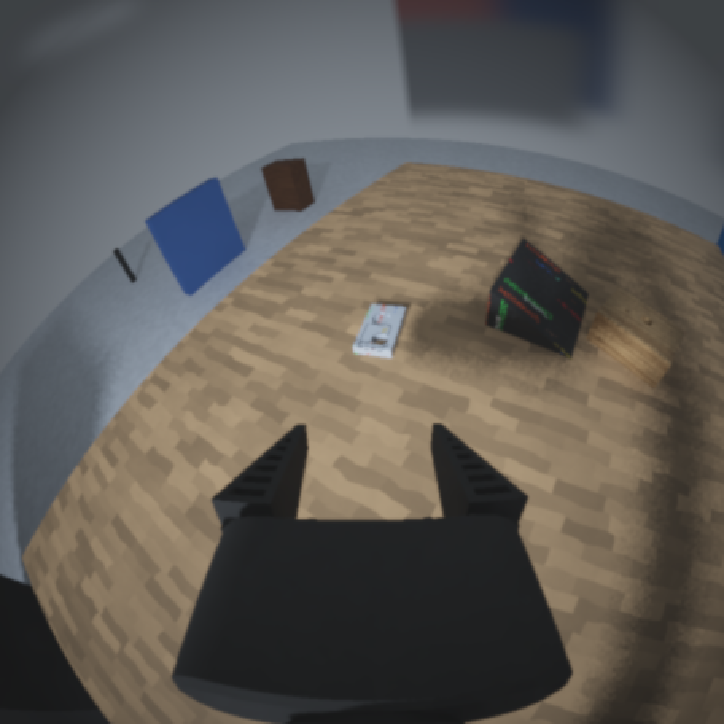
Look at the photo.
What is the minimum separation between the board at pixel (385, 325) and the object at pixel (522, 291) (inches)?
3
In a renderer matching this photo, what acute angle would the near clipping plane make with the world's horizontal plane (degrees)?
42
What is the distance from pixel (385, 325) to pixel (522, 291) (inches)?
6
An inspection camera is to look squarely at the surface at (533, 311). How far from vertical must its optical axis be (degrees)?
25
